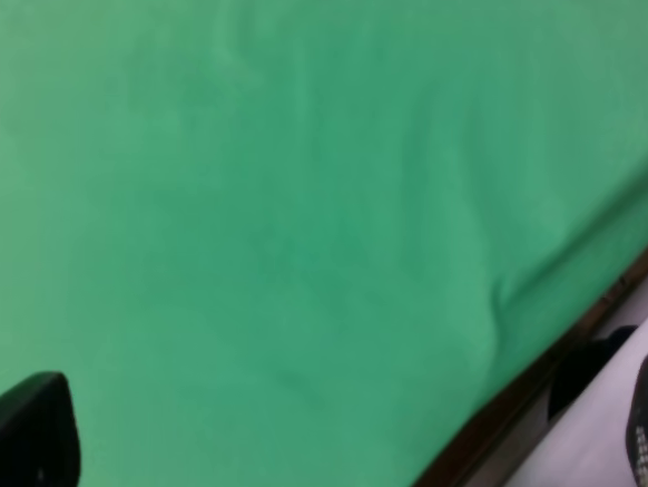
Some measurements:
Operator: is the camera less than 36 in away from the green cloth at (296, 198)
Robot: Yes
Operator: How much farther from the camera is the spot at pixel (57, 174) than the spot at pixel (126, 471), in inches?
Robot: 2.3
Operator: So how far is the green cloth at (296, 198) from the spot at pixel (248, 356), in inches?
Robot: 3.7
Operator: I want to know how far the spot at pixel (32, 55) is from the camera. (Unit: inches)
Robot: 17.0
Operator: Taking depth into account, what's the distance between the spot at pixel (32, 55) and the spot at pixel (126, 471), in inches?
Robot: 10.4
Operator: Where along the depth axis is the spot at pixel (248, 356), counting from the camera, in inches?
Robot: 14.2
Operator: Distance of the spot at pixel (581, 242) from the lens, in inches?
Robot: 15.1
